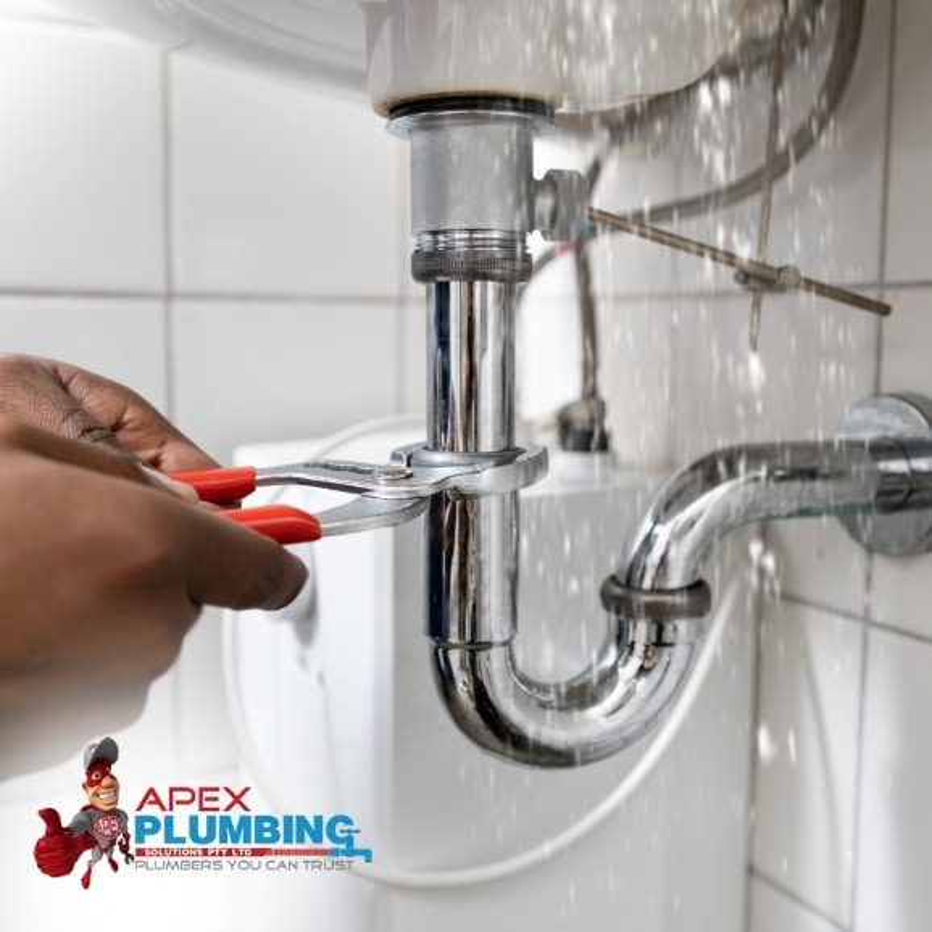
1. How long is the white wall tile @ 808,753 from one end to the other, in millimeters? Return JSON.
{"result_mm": 139}
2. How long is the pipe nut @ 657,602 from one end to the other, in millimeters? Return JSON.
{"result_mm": 44}
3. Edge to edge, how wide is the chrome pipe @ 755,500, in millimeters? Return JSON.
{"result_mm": 30}
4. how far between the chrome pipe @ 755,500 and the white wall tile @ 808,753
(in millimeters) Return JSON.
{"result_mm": 163}
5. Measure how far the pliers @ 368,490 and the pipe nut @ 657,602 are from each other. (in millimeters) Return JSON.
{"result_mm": 146}
